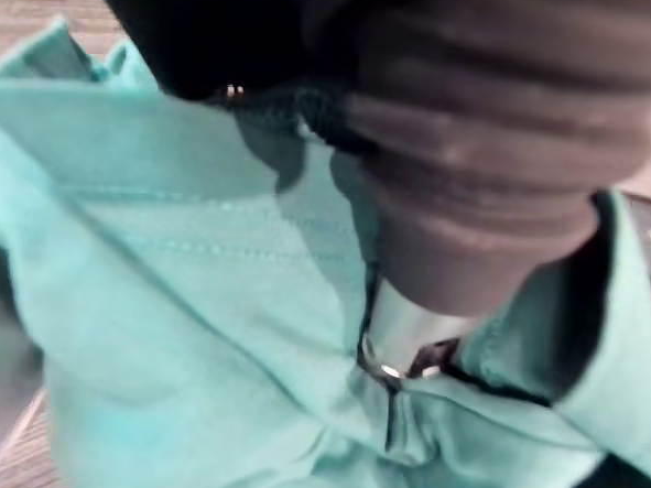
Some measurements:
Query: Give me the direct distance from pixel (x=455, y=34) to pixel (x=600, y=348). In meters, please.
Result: ~0.07 meters
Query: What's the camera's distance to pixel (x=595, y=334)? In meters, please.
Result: ~0.07 meters
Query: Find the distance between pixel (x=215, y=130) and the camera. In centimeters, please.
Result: ~7 centimeters
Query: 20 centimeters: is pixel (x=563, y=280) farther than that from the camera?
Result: nope
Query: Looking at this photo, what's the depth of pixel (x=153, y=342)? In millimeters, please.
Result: ~73 millimeters
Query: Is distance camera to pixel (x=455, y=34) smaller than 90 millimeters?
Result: yep
